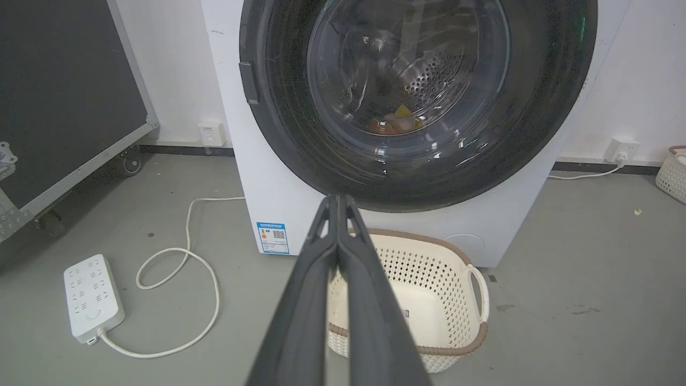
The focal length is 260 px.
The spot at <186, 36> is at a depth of 0.930 metres.
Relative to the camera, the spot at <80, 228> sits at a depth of 0.826 metres.
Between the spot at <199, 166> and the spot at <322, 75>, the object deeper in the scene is the spot at <199, 166>.
